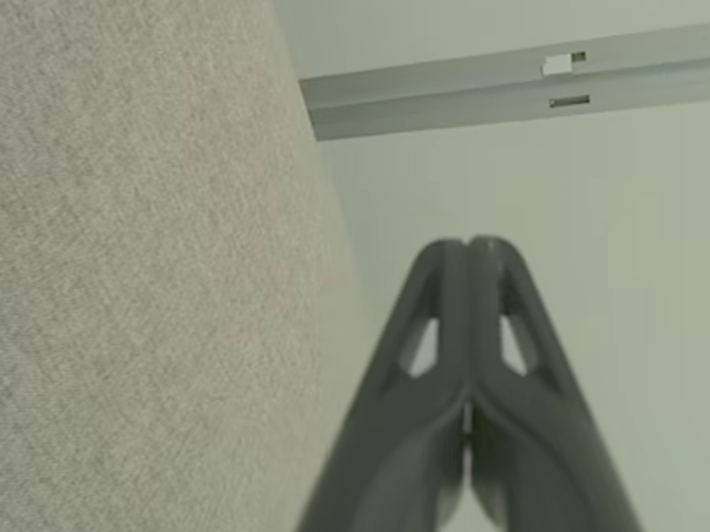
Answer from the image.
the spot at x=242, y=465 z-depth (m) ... 0.312
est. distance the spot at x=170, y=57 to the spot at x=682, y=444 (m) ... 0.788
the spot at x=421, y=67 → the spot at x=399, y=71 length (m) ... 0.021
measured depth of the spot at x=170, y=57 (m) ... 0.290
